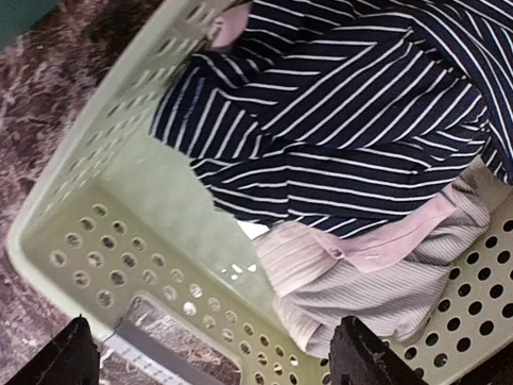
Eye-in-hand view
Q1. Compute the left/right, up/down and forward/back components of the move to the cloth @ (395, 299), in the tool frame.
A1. Right 0.097 m, down 0.047 m, forward 0.062 m

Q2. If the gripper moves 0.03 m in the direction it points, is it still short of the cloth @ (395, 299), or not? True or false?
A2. True

